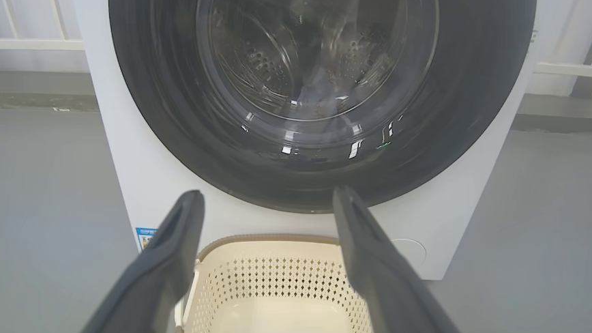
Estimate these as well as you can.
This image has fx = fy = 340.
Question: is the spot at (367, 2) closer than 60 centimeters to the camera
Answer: yes

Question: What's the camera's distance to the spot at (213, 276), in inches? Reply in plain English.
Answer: The estimated depth of the spot at (213, 276) from the camera is 21.8 inches.

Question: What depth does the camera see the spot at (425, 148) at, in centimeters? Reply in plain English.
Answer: The z-distance from the camera to the spot at (425, 148) is 43.5 centimeters.

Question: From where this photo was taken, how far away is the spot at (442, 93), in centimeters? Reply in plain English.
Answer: In this image, the depth of the spot at (442, 93) is roughly 40.6 centimeters.

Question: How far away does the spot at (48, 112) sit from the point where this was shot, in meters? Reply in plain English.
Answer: Measured from the camera, the spot at (48, 112) is 1.101 meters away.

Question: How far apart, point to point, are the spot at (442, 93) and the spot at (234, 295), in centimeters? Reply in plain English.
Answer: The vector from the spot at (442, 93) to the spot at (234, 295) has a length of 46.5 centimeters.

